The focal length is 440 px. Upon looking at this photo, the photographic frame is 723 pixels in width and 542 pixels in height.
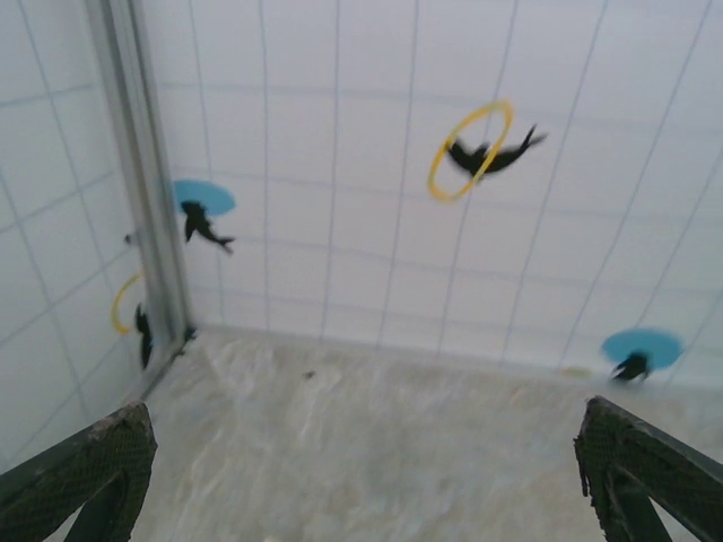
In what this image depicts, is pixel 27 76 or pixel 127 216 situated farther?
pixel 127 216

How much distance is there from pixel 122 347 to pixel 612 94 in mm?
557

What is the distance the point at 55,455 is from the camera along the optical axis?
70 mm

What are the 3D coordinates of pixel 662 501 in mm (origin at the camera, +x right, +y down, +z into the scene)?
(48, 36, 70)

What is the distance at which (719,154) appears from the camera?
40.3 cm

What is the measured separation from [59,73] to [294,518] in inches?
16.08

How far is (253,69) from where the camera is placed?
41.9 centimetres

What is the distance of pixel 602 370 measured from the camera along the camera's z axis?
539 millimetres

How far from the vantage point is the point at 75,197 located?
39.3 cm

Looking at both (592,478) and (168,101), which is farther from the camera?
(168,101)

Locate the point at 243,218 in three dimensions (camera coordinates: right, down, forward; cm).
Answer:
(-13.2, -6.2, 50.2)

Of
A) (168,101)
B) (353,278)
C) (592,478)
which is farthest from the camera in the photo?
(353,278)

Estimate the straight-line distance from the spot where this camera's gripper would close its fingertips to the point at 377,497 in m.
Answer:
0.318

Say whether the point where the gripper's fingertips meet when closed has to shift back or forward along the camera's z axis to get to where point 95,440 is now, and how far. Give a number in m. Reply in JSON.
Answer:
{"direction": "back", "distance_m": 0.019}

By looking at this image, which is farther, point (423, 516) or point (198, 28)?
point (198, 28)

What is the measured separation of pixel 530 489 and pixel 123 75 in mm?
525

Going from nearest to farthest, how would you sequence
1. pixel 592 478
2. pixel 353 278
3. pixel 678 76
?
pixel 592 478, pixel 678 76, pixel 353 278

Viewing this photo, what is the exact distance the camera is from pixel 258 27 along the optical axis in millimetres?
400

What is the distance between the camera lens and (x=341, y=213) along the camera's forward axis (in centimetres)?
48.3

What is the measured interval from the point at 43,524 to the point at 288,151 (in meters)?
0.424

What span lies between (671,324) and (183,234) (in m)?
0.572

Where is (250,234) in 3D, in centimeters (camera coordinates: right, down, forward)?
(-12.7, -4.5, 51.1)

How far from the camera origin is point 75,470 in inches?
2.79

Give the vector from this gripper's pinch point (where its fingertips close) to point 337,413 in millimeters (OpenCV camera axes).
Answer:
(-25, 109, 352)

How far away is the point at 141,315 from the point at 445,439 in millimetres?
372

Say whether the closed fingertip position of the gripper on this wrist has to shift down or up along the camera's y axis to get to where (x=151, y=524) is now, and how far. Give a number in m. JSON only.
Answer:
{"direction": "down", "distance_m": 0.164}

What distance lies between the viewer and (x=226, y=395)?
46.1 cm
